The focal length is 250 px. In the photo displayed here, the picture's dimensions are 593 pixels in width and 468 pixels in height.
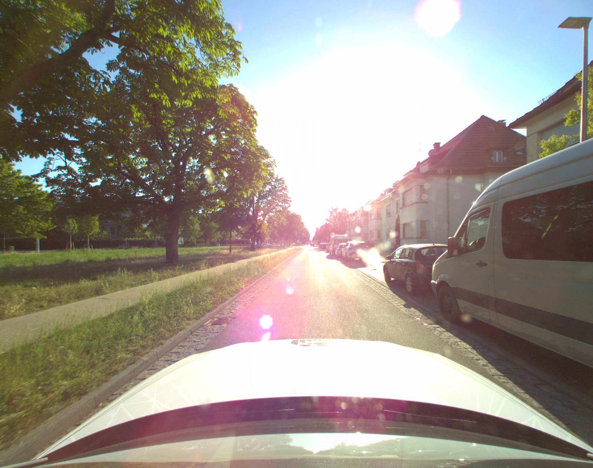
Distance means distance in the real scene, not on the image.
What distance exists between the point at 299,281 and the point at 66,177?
1081cm

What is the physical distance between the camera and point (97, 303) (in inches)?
252

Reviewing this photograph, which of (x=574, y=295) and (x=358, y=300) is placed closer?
(x=574, y=295)

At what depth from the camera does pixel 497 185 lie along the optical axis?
3586mm

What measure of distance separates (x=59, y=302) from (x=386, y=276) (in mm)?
9875

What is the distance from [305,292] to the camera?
309 inches

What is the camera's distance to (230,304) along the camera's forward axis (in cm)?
676

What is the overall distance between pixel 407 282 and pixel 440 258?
8.93ft

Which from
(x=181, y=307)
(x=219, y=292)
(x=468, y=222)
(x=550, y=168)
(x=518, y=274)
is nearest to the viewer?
(x=550, y=168)

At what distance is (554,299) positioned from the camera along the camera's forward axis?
2548mm

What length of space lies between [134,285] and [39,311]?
3158 mm

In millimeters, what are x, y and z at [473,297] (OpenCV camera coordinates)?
(2900, 1027, 3966)

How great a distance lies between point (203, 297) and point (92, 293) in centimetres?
338

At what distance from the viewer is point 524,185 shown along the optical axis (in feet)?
10.1

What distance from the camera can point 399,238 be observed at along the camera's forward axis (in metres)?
26.7

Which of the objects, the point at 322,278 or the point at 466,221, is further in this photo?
the point at 322,278

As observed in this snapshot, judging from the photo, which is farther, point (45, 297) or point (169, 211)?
point (169, 211)

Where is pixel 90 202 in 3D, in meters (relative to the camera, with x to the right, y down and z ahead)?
(-9.21, -1.36, 11.93)

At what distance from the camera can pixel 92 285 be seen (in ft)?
25.0

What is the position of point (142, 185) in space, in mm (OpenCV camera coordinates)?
(-7480, -2304, 12830)

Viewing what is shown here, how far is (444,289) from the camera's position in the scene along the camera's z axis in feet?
16.2

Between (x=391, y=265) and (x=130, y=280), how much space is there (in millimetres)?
9325

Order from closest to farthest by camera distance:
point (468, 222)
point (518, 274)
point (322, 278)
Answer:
point (518, 274) < point (468, 222) < point (322, 278)
